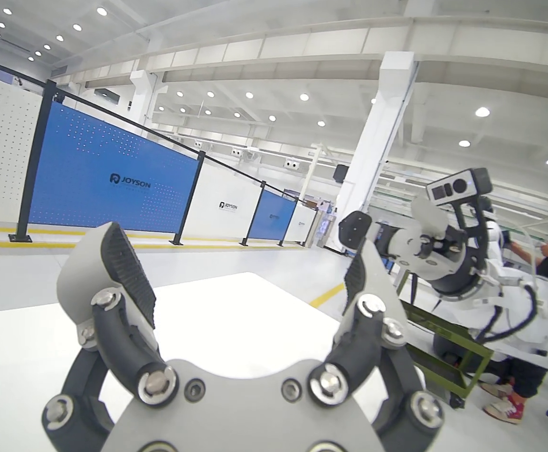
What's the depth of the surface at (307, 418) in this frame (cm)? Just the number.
6.5
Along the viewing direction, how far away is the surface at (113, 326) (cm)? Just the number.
8.2
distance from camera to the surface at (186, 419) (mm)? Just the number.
61
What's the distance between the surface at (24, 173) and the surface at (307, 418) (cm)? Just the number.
234.5
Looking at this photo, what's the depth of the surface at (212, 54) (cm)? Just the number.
594.9
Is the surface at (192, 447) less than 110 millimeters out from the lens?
Yes.
